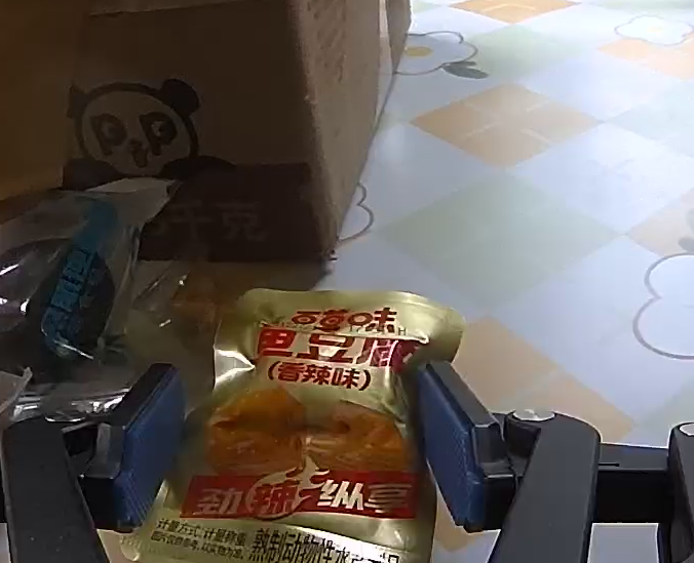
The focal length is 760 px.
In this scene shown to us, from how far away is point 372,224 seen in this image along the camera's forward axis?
260 millimetres

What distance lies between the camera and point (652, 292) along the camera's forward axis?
0.697 feet

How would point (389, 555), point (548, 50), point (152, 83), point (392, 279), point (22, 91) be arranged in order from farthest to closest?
point (548, 50) > point (392, 279) > point (152, 83) > point (22, 91) > point (389, 555)

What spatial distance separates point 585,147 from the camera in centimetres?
28.2

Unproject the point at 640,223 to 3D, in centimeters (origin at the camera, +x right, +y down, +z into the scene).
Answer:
(9.6, -1.7, 23.9)

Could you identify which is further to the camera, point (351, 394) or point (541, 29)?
point (541, 29)

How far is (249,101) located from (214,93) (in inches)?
0.42

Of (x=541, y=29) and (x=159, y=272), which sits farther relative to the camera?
(x=541, y=29)

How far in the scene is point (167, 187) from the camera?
22.7 cm

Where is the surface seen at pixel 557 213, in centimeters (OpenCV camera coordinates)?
(7.0, -2.2, 25.0)

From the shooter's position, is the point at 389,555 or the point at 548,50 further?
the point at 548,50

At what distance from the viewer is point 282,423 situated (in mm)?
135

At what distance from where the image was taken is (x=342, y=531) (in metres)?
0.121

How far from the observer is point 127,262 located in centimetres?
22.5

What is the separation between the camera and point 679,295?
0.689ft

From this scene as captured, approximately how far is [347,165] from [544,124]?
0.308 feet

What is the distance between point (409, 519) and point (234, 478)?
0.099 feet

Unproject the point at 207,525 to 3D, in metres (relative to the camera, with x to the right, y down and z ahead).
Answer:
(-0.023, 0.041, 0.124)

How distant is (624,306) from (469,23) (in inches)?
9.65

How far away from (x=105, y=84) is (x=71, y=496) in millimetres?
165

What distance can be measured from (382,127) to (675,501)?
0.825ft

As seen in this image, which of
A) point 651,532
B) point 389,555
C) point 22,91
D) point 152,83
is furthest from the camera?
point 152,83

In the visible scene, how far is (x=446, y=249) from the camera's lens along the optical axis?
24.3 centimetres
